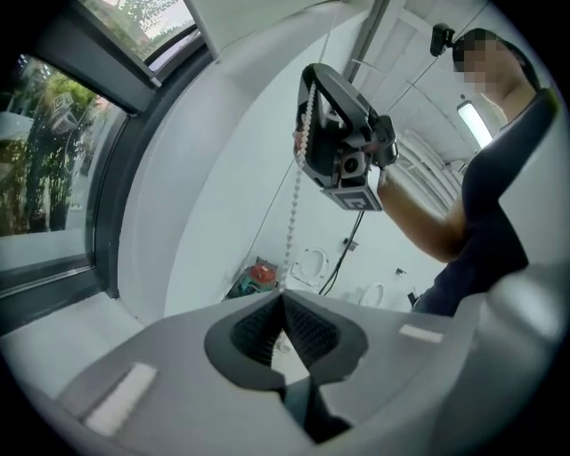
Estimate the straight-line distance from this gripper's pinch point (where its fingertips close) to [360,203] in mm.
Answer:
139

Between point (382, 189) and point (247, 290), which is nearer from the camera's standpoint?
point (382, 189)

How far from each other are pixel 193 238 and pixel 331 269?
1.848m

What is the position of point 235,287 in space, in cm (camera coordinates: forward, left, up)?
(125.8, 46.6, -63.1)

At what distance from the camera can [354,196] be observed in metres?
0.155

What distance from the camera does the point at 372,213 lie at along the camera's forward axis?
1766 mm

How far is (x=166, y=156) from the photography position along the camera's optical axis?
22.0 centimetres

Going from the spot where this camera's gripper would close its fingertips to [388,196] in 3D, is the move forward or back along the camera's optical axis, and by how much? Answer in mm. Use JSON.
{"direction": "forward", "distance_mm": 66}

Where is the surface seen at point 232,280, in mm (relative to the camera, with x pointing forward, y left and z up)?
(1182, 469, -521)

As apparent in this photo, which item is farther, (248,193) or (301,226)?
(301,226)

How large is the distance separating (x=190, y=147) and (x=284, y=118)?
1.065 ft

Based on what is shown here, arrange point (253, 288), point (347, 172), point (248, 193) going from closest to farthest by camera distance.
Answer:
point (347, 172)
point (248, 193)
point (253, 288)

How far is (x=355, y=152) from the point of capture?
0.132 metres

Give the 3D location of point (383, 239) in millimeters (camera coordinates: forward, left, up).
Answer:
(1770, -1559, -213)

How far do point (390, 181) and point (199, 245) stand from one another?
429 mm

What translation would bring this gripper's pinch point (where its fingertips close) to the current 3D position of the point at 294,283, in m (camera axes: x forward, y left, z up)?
(1.509, -0.154, -0.687)

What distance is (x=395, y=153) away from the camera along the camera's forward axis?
0.123m

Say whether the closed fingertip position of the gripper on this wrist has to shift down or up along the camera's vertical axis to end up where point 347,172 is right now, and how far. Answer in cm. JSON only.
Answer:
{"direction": "up", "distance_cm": 11.6}

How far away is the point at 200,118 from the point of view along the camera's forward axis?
0.212 metres

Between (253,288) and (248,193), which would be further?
(253,288)

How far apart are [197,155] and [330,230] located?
5.874ft

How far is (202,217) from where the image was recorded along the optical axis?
27.1cm

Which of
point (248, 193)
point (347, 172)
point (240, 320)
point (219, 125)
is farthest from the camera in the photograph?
point (248, 193)

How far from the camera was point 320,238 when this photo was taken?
1786 millimetres

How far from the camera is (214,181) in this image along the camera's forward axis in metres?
0.245

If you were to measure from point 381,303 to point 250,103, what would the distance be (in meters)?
2.684

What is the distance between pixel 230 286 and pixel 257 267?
35.3 centimetres
